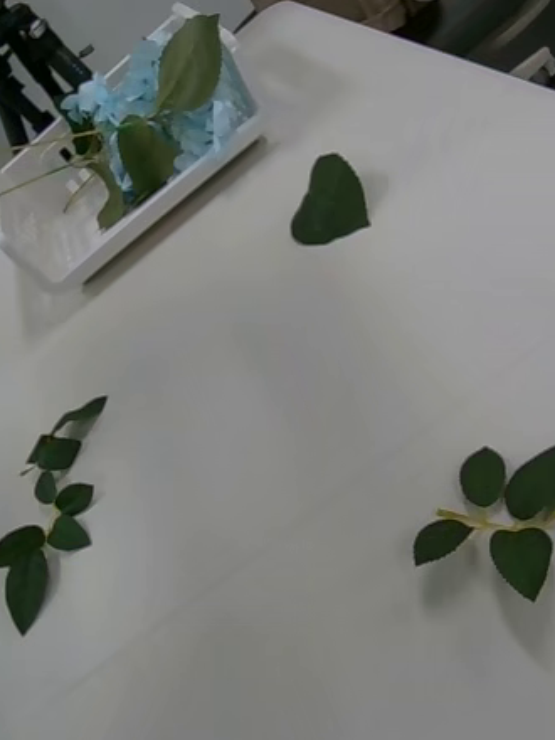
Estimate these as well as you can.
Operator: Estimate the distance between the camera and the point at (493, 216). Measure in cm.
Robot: The distance between the camera and the point at (493, 216) comes out to 55.6 centimetres.
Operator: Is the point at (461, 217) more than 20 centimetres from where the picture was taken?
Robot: Yes
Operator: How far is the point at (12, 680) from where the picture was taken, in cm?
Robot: The distance between the lens and the point at (12, 680) is 51.8 centimetres.
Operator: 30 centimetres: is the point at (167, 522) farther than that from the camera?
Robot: Yes
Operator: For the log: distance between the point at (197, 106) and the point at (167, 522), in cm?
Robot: The estimated distance from the point at (167, 522) to the point at (197, 106) is 49.3 centimetres.
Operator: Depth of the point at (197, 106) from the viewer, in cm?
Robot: Seen from the camera, the point at (197, 106) lies at a depth of 78.3 centimetres.
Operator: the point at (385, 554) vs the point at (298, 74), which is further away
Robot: Between the point at (298, 74) and the point at (385, 554), the one that lies farther from the camera is the point at (298, 74).
